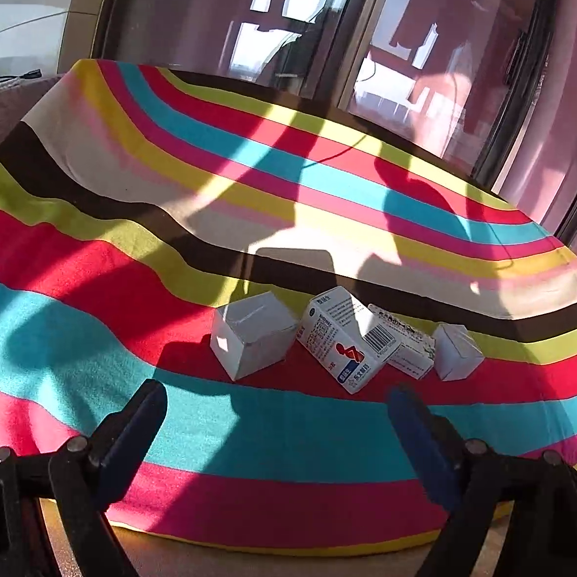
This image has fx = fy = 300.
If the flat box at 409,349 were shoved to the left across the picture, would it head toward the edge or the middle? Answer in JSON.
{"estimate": "the middle"}
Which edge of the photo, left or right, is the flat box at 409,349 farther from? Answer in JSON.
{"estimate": "left"}
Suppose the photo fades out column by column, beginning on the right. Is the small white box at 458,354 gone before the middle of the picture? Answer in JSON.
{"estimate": "yes"}
